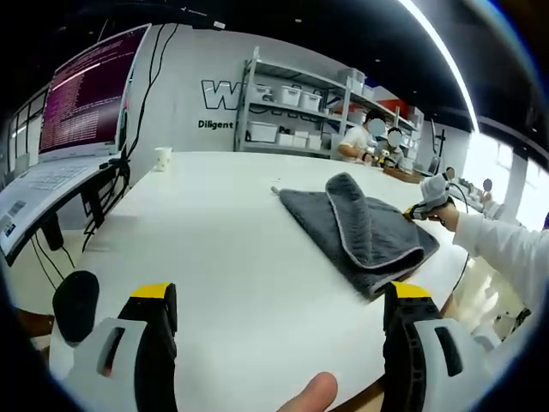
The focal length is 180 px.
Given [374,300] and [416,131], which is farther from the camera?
[416,131]

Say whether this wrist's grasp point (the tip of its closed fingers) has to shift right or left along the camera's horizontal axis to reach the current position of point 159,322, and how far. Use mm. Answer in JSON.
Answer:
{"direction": "left", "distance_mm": 52}

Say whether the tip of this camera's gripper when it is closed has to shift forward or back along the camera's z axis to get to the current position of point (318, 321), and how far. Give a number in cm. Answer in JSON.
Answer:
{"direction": "forward", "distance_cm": 3.6}

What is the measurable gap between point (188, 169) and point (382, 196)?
2.529 feet

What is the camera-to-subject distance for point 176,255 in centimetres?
22.0

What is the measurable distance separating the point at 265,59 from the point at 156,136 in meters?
2.039

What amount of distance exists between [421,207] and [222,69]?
2.891 metres

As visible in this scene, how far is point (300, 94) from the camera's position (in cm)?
210.8

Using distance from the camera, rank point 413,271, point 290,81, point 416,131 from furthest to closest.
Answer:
point 416,131, point 290,81, point 413,271

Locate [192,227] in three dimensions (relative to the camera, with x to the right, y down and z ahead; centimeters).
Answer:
(-14.9, 3.8, 29.2)

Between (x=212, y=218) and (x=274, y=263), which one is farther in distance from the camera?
(x=212, y=218)

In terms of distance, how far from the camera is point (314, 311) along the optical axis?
6.85 inches

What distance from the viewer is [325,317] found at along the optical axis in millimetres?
167

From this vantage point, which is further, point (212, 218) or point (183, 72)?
point (183, 72)

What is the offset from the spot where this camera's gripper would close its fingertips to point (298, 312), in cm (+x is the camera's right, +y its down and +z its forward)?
(2.6, 6.6, 4.7)

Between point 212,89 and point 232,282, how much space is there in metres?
2.789

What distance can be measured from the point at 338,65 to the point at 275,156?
310.4cm

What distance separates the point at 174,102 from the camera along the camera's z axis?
1970mm

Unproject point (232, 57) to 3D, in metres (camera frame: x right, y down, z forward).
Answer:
(-0.677, -2.248, 2.010)

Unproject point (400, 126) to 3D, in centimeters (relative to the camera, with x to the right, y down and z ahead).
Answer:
(301.6, -193.3, 340.1)

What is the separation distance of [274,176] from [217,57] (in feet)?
8.497

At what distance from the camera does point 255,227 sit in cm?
32.5

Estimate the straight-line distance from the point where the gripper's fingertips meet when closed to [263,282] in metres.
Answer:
0.095

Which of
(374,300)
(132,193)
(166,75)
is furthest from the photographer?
(166,75)

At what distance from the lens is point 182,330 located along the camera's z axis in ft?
0.410

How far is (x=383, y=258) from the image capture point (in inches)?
9.63

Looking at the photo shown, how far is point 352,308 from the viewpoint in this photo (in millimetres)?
178
